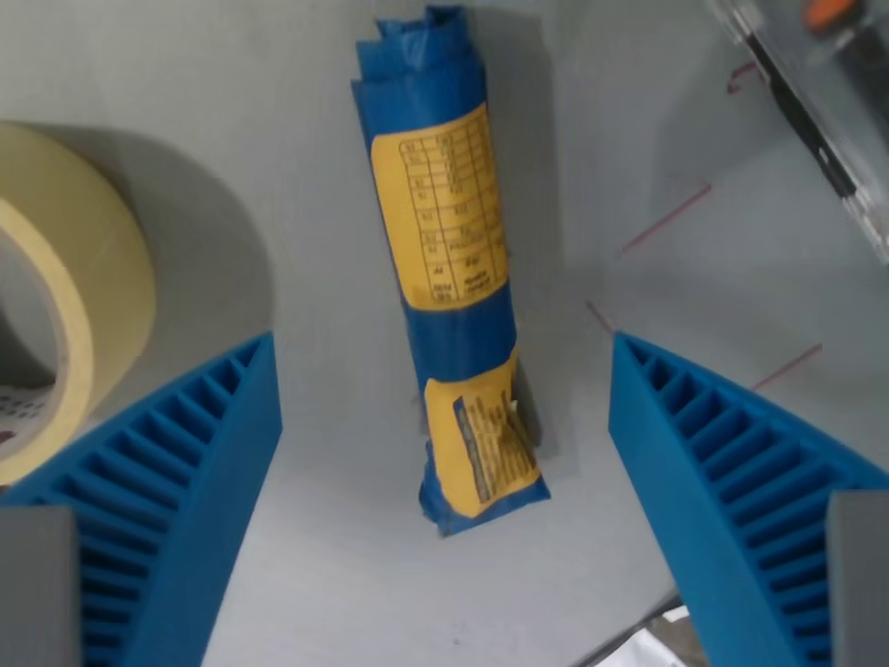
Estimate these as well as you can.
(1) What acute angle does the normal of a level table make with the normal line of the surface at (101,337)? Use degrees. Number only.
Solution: 89
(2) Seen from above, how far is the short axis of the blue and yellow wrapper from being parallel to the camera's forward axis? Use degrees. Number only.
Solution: 80
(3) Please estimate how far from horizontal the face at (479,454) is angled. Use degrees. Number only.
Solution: 5
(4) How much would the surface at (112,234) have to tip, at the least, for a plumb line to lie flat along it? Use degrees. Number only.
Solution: 1
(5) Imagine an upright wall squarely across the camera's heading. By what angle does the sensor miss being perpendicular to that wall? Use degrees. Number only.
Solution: 22
